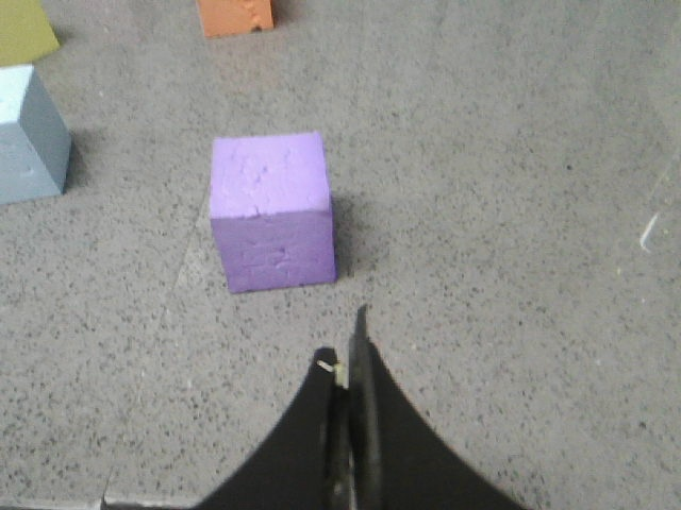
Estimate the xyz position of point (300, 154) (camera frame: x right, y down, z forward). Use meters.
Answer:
(-0.019, -0.046, 0.274)

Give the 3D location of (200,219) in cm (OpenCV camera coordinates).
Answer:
(-8.5, -1.5, 32.7)

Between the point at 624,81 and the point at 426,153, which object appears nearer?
the point at 426,153

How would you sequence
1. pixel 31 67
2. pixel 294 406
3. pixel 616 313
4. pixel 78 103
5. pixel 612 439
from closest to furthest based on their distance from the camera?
pixel 294 406
pixel 612 439
pixel 616 313
pixel 31 67
pixel 78 103

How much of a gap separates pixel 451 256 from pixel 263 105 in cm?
19.8

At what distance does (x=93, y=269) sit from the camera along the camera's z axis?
30.3cm

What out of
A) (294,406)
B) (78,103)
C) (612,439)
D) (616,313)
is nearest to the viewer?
(294,406)

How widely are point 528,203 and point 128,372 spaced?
249 mm

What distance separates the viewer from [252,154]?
274 millimetres

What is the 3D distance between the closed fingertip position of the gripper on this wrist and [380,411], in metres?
0.033

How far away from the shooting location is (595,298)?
0.921 ft

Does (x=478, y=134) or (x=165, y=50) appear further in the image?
(x=165, y=50)

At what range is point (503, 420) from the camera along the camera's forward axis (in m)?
0.238

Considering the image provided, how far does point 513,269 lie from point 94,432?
0.228 meters

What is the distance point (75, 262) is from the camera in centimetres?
30.6

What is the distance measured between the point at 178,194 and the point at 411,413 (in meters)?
0.289

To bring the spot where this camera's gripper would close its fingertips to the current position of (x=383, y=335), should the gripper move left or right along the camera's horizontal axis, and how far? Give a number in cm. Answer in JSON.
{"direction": "right", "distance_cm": 2.1}

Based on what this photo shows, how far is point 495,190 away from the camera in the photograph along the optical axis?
337mm

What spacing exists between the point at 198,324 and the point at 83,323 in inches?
2.40

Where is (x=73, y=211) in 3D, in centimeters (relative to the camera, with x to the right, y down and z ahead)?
(-16.7, -2.0, 33.5)

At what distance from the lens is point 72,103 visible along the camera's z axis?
41.3 centimetres

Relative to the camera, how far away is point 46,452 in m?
0.234

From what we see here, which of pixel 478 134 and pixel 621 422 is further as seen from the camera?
pixel 478 134

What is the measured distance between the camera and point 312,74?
1.421 ft

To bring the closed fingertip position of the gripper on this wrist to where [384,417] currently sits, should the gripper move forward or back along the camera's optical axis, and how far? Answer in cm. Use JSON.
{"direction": "back", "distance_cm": 3.4}

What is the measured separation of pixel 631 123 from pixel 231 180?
0.294 meters

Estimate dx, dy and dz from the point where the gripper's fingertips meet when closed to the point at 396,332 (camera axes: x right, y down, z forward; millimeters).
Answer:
(28, 14, 154)
